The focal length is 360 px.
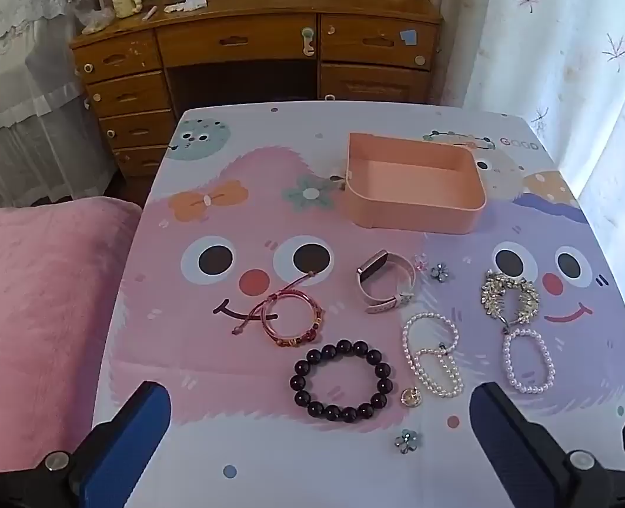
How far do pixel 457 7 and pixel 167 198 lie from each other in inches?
33.54

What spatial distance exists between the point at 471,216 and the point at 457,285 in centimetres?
8.8

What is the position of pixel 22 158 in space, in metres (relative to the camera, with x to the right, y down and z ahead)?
(-1.232, -0.425, 1.127)

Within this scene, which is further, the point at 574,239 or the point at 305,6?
the point at 305,6

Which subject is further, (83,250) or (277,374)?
(83,250)

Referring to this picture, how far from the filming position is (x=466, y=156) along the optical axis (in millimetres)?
474

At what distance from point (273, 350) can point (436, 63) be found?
1.00m

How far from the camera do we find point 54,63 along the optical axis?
36.43 inches

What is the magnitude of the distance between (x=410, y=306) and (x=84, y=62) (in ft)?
4.21

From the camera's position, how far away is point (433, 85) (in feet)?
3.31

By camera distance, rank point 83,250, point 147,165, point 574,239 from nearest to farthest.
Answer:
point 574,239 → point 83,250 → point 147,165

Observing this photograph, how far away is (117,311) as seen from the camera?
0.38 metres

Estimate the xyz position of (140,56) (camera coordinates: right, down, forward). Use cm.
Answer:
(-55.8, -64.9, 95.3)

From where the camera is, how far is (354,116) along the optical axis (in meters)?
0.59

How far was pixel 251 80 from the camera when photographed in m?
1.11

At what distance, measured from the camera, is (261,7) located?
2.771 feet

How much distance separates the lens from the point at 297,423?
31.1cm

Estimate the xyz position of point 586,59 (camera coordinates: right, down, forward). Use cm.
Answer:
(42.1, -31.3, 37.9)

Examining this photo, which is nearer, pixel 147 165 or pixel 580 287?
pixel 580 287

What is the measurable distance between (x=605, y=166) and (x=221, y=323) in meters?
0.57

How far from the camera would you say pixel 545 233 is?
44.0 centimetres

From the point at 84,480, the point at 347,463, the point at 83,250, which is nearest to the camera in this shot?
the point at 84,480

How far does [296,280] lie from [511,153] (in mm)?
443
